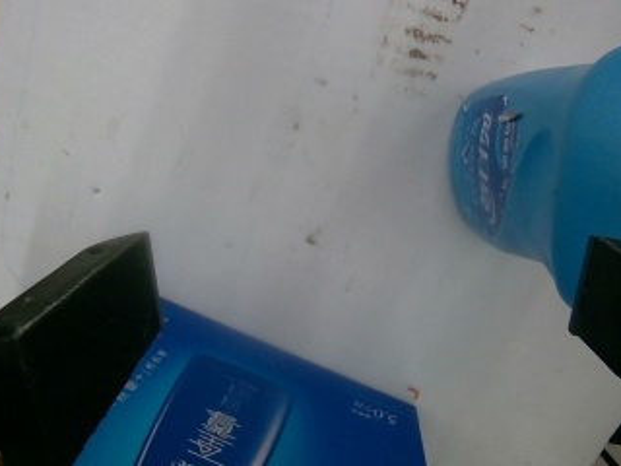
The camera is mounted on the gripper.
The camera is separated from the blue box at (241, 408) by 23.5 cm.
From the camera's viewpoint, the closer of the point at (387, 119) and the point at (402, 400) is the point at (387, 119).
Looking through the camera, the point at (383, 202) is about 27.9 cm away.
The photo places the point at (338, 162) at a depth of 27.7 cm.
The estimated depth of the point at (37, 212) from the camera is 31.1 cm.
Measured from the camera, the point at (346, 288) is 29.5 cm away.
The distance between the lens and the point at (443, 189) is 27.2 cm.
